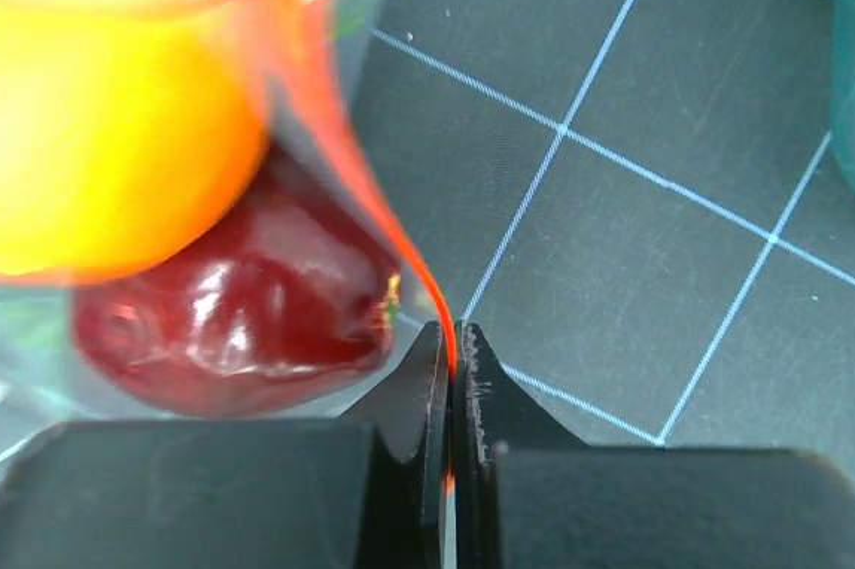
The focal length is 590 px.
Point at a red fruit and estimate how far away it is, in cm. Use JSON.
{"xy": [267, 318], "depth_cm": 14.5}
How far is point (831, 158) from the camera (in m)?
0.263
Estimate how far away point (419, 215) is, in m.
0.264
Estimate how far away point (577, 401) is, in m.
0.273
